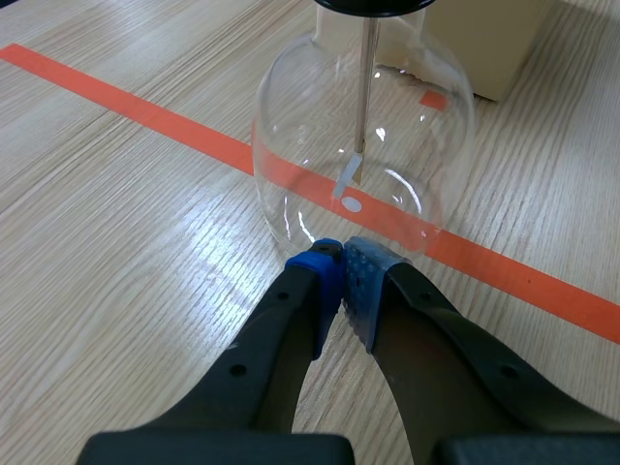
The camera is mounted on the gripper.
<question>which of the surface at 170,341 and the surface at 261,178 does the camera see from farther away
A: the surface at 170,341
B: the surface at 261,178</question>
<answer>B</answer>
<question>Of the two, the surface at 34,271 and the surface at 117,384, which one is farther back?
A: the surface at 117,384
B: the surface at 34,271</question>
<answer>B</answer>
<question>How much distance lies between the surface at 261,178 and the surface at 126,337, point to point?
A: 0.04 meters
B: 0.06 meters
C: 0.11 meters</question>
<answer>C</answer>
